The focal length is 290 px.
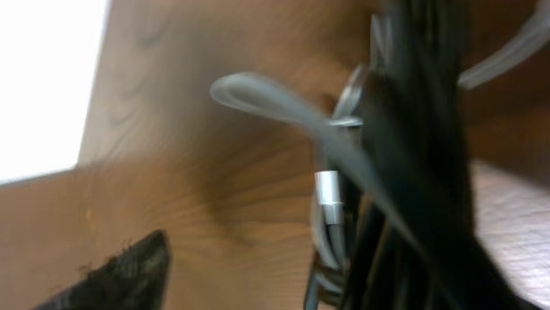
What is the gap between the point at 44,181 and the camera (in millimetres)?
797

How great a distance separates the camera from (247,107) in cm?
21.5

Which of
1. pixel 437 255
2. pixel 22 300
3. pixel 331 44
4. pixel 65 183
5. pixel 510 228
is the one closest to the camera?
pixel 437 255

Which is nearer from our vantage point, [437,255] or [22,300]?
[437,255]

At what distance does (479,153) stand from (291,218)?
12.1 centimetres

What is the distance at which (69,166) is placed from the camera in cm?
83.2

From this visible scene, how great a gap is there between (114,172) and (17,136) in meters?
0.25

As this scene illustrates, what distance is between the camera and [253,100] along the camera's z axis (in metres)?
0.21

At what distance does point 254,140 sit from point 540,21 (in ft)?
0.53

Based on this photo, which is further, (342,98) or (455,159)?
(342,98)

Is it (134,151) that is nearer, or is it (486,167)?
(486,167)

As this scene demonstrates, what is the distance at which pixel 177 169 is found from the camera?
1.085ft

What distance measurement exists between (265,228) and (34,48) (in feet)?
1.41

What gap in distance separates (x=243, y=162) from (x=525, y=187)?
172 mm

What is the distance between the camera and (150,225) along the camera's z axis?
0.45m

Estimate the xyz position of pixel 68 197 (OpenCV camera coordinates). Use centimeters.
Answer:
(-59.6, 12.2, 82.0)

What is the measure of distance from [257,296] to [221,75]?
0.633ft

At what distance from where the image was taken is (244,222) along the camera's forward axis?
0.819 feet

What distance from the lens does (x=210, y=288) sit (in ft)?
1.08

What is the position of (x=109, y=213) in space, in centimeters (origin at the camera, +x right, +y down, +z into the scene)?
(-37.7, 13.4, 65.3)

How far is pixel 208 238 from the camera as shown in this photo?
1.007 feet

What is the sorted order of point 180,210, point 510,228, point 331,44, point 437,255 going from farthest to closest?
point 180,210, point 331,44, point 510,228, point 437,255

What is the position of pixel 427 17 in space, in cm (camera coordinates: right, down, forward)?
(5.9, -5.3, 11.1)
